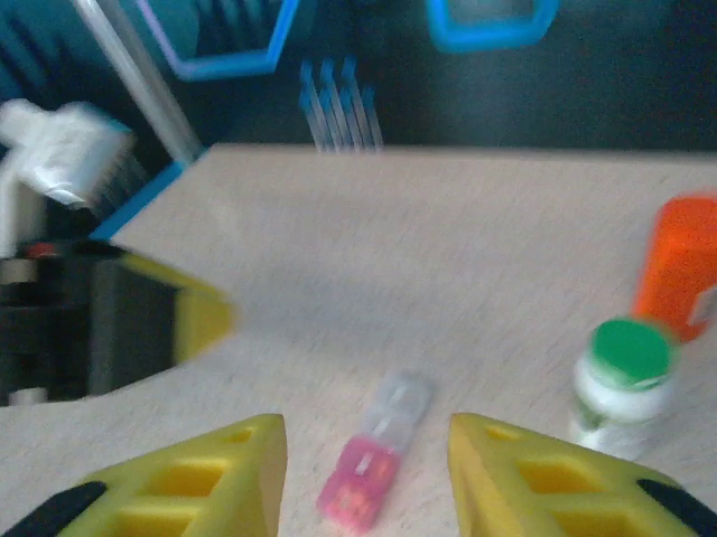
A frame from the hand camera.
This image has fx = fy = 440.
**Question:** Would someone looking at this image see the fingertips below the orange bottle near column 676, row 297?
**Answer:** yes

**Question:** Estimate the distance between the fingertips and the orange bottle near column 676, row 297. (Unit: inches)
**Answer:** 12.2

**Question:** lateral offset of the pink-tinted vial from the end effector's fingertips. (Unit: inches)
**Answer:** left: 0.3

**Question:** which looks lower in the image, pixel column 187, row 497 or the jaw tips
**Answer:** pixel column 187, row 497

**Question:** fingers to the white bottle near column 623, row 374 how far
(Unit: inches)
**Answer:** 7.7

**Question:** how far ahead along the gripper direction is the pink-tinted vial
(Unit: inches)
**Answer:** 5.4

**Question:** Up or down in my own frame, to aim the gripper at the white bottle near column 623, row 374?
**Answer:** down

